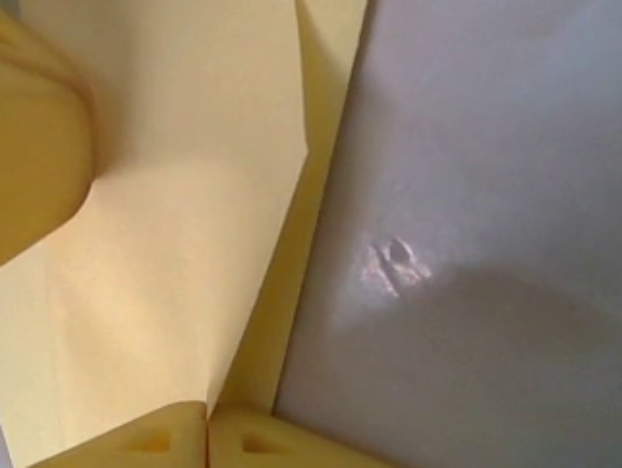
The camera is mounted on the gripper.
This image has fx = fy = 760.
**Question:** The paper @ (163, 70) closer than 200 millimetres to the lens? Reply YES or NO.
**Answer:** YES.

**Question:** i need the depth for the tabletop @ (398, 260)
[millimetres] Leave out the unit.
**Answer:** 75

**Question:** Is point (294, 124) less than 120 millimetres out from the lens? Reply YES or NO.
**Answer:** YES.

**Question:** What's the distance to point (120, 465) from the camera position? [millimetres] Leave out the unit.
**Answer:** 75

